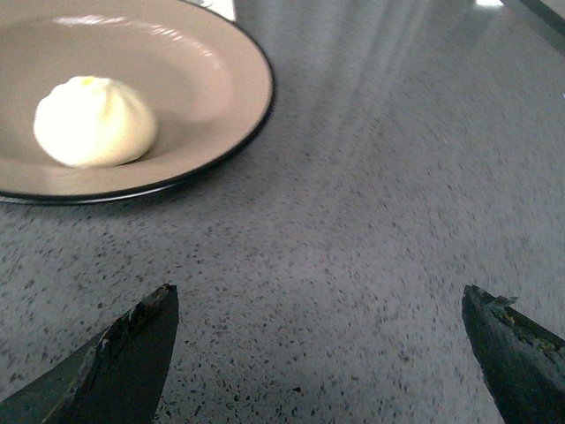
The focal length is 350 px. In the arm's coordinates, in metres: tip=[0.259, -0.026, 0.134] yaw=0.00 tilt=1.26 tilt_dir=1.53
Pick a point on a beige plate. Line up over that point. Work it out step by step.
Beige plate: at (203, 74)
Spot straight below the gripper: (269, 386)
Offset right in the image ≈ -0.064 m
Offset up in the image ≈ 0.208 m
Image right, in the arm's axes = (cos(yaw), sin(yaw)) = (cos(0.00), sin(0.00)) = (1.000, 0.000)
Image up, in the arm's axes = (-sin(yaw), cos(yaw)) = (0.000, 1.000)
Move = offset right × image right + offset up × image up = -0.064 × (1.000, 0.000) + 0.208 × (0.000, 1.000) = (-0.064, 0.208) m
Target = tip + move = (0.259, -0.026) + (-0.064, 0.208) = (0.195, 0.182) m
Length of the move = √((-0.064)² + 0.208²) = 0.218 m
Lined up to begin with (within 0.02 m)? 0.218 ≥ 0.02, so no
